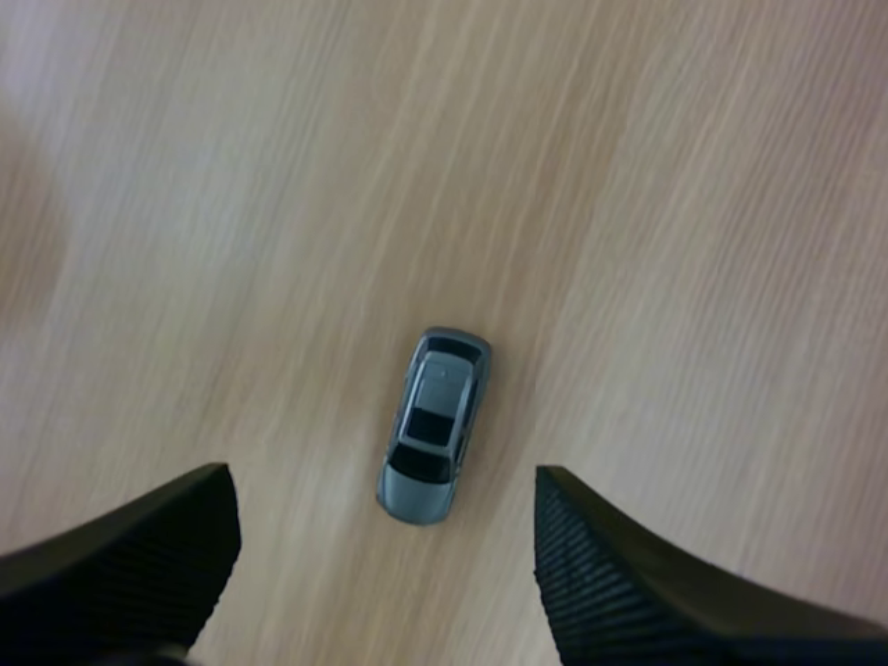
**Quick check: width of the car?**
My estimate is 2.5 centimetres.

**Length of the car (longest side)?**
Roughly 6.8 centimetres at its longest.

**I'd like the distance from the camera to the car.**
That's 17.5 centimetres.

